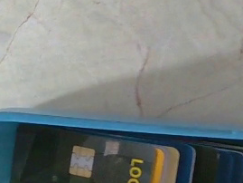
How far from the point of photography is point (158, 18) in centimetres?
15.7

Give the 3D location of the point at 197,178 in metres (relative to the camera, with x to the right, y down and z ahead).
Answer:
(0.029, 0.033, 0.132)

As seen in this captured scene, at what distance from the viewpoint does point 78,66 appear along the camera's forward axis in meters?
0.149

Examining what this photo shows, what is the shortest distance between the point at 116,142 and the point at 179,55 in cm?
5.3

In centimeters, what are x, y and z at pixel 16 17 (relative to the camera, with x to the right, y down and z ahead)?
(-4.2, -2.9, 14.4)

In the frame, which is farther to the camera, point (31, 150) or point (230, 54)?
point (230, 54)

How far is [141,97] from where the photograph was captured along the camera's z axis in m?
0.155

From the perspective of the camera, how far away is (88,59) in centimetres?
15.0

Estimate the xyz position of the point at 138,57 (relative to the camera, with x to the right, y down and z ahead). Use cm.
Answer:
(0.7, -1.4, 15.5)

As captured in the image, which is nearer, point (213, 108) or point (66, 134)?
point (66, 134)

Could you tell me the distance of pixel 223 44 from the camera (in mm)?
164

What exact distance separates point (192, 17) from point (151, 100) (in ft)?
0.133

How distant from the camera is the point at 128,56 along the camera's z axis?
154 millimetres

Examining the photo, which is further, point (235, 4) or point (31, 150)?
point (235, 4)

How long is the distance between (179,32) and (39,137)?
75 millimetres

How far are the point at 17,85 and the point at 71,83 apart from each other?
0.072 feet

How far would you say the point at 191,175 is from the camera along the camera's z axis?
132mm

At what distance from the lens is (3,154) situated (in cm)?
13.8

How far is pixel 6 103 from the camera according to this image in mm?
143

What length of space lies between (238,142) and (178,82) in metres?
0.037

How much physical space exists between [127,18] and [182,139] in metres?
0.057
